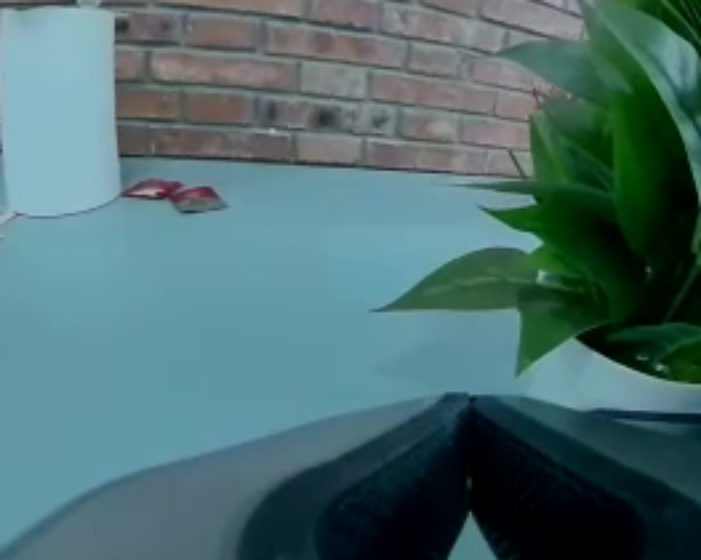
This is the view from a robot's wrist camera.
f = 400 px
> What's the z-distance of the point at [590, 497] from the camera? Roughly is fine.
6 cm
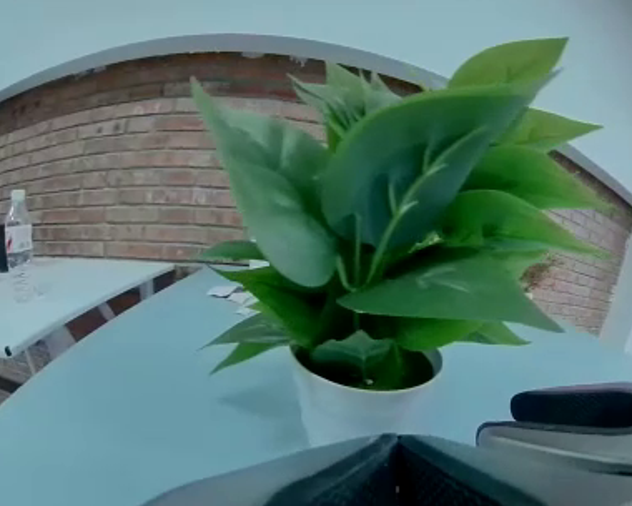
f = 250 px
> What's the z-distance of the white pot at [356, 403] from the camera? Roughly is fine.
11 cm
